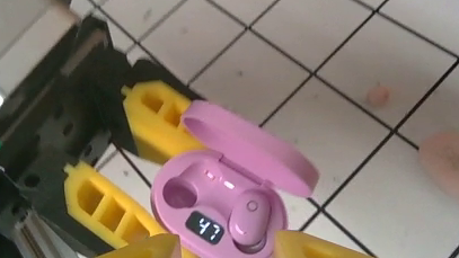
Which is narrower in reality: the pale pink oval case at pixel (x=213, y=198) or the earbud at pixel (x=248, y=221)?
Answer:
earbud
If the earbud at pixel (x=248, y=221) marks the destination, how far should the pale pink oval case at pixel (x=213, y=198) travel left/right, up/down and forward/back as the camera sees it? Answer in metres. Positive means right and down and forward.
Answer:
0.014, 0.006, -0.012
